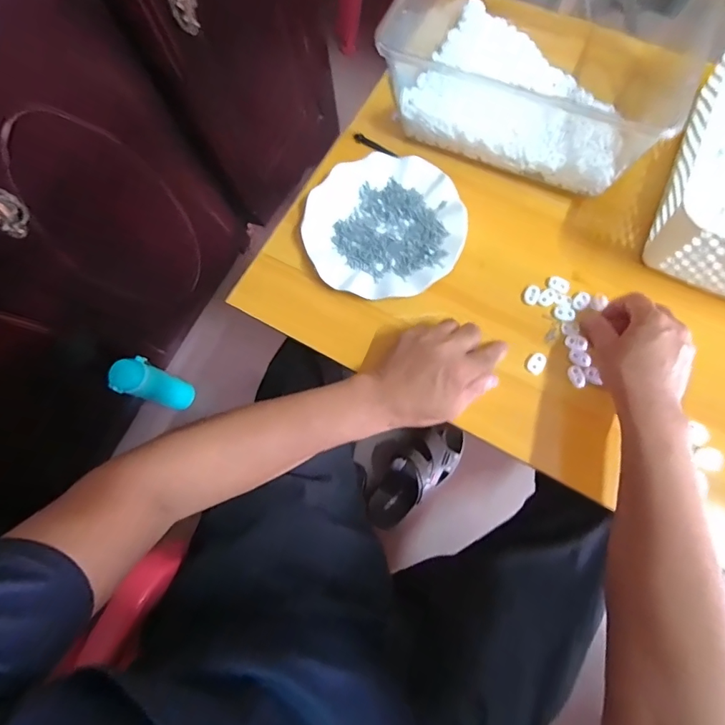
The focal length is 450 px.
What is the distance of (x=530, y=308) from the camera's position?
19.25 inches

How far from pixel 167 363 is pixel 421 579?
0.71 metres

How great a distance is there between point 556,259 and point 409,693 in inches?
19.56

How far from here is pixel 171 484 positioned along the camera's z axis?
36.3 cm

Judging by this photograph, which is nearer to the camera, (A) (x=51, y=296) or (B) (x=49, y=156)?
(B) (x=49, y=156)

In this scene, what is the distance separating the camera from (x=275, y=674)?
0.36m

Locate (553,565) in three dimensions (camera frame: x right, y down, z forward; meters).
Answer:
(0.207, 0.216, 0.493)

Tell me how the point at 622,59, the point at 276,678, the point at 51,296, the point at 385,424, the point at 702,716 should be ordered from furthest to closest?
the point at 51,296 > the point at 622,59 > the point at 385,424 > the point at 276,678 > the point at 702,716

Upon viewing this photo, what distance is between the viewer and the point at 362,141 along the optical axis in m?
0.56

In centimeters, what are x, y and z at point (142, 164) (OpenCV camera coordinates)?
(-35.4, -32.2, 71.4)

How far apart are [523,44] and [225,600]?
29.96 inches

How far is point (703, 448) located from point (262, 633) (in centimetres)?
46.4

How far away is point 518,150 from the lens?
1.601 ft

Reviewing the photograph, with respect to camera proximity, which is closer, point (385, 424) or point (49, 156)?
point (385, 424)

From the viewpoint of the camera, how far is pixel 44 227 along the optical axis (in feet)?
2.10

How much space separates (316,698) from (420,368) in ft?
0.87

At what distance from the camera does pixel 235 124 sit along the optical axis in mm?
831

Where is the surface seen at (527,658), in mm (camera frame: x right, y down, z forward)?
(169, 297, 473)

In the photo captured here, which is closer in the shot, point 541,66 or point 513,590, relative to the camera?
point 513,590

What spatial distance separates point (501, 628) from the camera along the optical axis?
1.607 ft

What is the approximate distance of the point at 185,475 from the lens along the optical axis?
0.37 metres

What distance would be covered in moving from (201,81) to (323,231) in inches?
16.56

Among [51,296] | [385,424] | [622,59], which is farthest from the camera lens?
[51,296]
